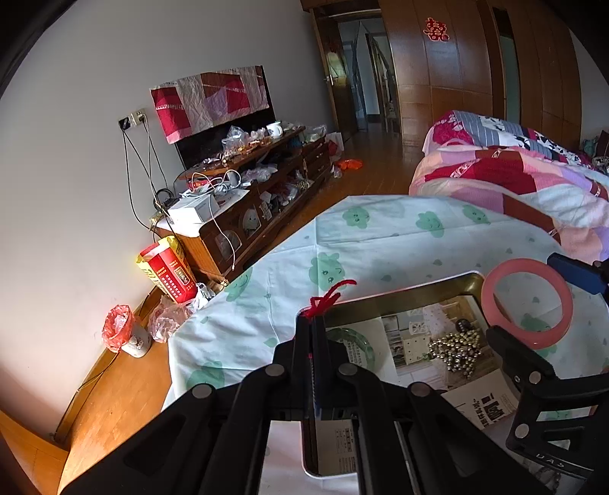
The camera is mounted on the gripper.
### Going by depth from the camera, is the surface at x=430, y=310 the nearer one relative to the surface at x=247, y=79? (Y/N)
Y

### The surface at x=169, y=265 and the surface at x=251, y=139: which of them is farther from the lens?
the surface at x=251, y=139

### In this picture, how far from the camera is the surface at x=377, y=290?
0.27 meters

### What's the spatial distance between the surface at x=251, y=139 and the surface at x=430, y=310?
1.33 meters

### Which is closer to the camera if you compare the surface at x=318, y=71 and the surface at x=419, y=147?
the surface at x=318, y=71

### How far does the surface at x=377, y=290 sit from the surface at x=419, y=147?
2.96 meters

